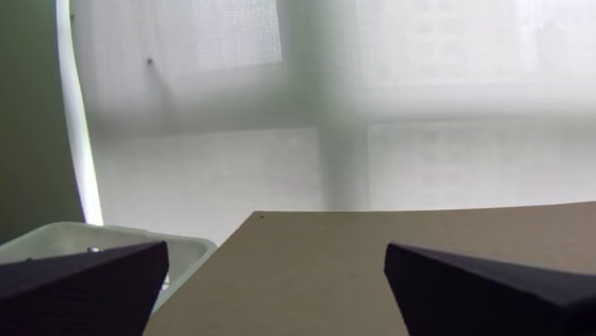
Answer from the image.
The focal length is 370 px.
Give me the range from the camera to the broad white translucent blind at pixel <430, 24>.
Around 54.2 cm.
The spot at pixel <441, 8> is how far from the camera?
Around 53.0 cm.
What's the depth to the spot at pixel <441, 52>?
Around 55.2 cm.
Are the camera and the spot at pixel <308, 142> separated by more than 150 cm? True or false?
False.
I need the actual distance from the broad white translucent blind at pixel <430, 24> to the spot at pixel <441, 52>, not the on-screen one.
Around 5.1 cm.
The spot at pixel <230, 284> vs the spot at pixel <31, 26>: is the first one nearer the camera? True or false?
True.
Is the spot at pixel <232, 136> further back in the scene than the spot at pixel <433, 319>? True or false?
True.
